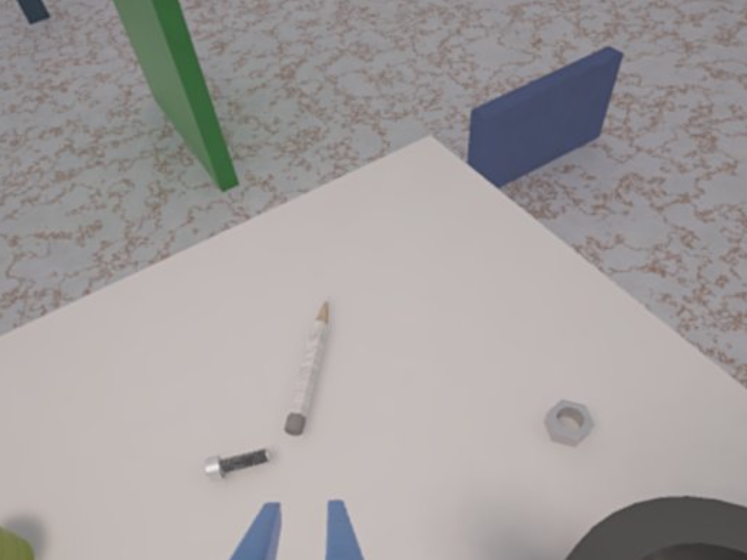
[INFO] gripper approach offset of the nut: 13.5 cm
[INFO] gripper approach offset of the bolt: 13.4 cm
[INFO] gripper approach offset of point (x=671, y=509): 5.8 cm
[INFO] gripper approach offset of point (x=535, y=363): 16.4 cm
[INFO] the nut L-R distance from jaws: Right 12.6 cm
